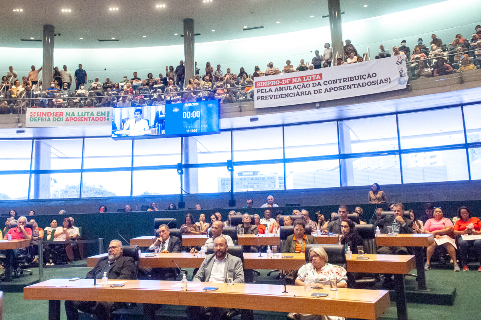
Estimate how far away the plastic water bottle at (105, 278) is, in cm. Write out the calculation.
Edges: (104, 272), (104, 286)
Physical span ≈ 16.6 cm
Span in the image = 286 − 272 = 14 px
Focal length ≈ 380 px
Depth = focal length × physical span / span in the image = 380 × 16.6 / 14 = 450.6 cm
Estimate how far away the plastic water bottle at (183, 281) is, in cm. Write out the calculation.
Edges: (184, 273), (184, 290)
Physical span ≈ 17.9 cm
Span in the image = 290 − 273 = 17 px
Depth = focal length × physical span / span in the image = 380 × 17.9 / 17 = 400.1 cm
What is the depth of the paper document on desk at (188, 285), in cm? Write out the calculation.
Edges: (172, 285), (200, 285)
Physical span ≈ 31.4 cm
Span in the image = 200 − 172 = 28 px
Depth = focal length × physical span / span in the image = 380 × 31.4 / 28 = 426.1 cm
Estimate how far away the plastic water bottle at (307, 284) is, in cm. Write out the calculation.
Edges: (306, 275), (307, 291)
Physical span ≈ 15.2 cm
Span in the image = √((307 − 306)² + (291 − 275)²) = 16 px
Depth = focal length × physical span / span in the image = 380 × 15.2 / 16 = 361.0 cm
